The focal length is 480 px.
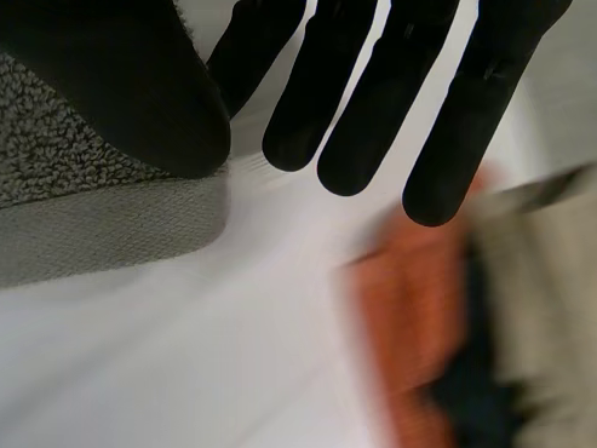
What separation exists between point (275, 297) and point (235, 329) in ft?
0.091

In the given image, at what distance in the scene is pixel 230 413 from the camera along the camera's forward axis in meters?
0.236

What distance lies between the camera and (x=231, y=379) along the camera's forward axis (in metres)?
0.234

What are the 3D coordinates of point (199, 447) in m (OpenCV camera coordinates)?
(-0.047, 0.105, 0.225)

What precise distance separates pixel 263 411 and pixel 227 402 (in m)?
0.023

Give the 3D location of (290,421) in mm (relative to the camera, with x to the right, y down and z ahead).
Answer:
(-5, 106, 258)

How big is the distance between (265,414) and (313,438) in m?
0.037

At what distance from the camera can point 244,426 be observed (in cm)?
24.1

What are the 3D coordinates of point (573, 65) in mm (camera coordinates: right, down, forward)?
(311, -179, 539)

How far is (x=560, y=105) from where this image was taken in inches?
22.09

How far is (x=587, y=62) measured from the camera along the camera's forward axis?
20.91 inches

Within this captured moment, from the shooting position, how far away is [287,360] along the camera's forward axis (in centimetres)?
25.5

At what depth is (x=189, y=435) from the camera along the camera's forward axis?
0.727ft

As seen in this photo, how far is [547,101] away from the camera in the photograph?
0.567 metres

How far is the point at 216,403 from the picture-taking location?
0.754 ft
